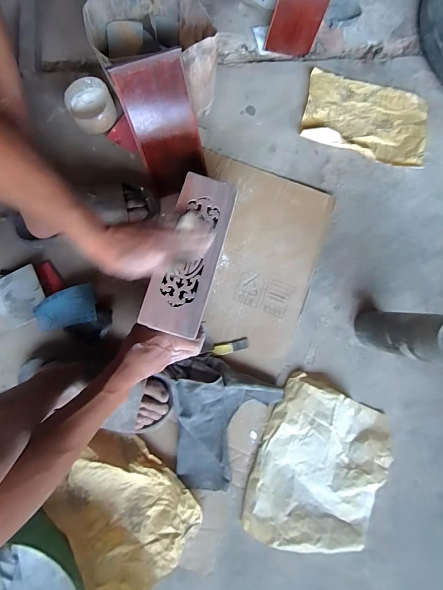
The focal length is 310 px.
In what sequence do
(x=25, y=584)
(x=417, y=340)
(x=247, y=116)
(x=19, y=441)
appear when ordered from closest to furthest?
(x=19, y=441)
(x=417, y=340)
(x=25, y=584)
(x=247, y=116)

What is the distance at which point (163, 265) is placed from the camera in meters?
0.455

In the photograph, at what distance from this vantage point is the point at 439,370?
657mm

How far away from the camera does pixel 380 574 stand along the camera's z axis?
25.82 inches

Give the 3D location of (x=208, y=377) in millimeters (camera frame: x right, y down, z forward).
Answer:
(-28, 125, 569)

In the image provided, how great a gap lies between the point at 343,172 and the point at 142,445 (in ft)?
2.166

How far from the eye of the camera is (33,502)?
1.235 ft

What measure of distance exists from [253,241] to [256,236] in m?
0.013

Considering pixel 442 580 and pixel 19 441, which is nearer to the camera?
pixel 19 441

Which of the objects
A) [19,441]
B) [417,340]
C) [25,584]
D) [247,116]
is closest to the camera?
[19,441]

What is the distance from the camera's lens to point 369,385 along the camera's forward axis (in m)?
0.643

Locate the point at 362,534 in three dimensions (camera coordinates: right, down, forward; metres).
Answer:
(0.230, 0.381, 0.642)

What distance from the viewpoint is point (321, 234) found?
2.083 ft

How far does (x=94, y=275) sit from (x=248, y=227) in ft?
1.030

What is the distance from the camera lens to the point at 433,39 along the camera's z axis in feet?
2.009

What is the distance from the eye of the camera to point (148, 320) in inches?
19.10

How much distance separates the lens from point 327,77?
0.634 meters

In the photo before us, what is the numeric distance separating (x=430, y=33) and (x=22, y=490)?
107.2 centimetres

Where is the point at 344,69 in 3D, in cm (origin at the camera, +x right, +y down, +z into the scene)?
(29.0, -54.3, 66.1)

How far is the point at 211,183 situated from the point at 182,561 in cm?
62.1

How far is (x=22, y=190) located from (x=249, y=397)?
1.617ft

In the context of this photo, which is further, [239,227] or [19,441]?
[239,227]

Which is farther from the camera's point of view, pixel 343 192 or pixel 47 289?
pixel 343 192
